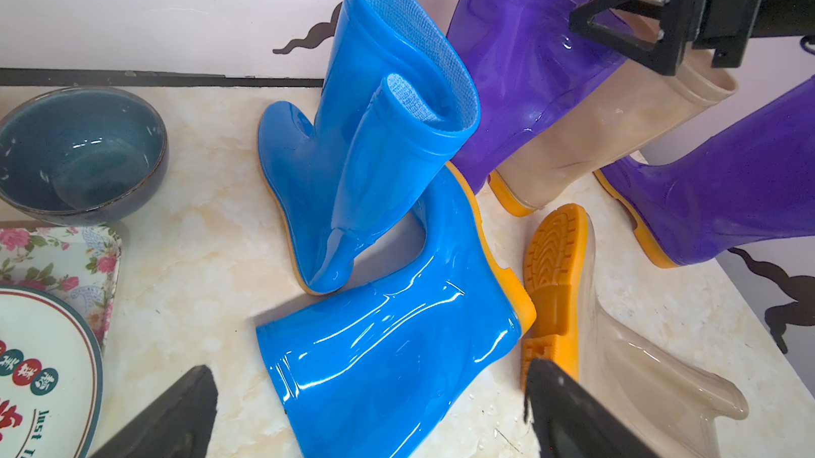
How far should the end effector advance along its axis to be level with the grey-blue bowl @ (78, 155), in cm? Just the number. 27.1
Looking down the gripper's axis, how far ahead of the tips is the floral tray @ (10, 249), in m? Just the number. 0.196
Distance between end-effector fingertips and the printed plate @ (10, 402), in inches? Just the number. 13.4
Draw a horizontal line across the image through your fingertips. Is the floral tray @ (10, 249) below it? no
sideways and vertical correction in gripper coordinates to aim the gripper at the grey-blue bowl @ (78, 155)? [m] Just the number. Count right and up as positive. (-0.303, -0.039)
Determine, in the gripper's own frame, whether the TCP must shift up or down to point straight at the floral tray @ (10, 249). down
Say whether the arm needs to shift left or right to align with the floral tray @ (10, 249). left
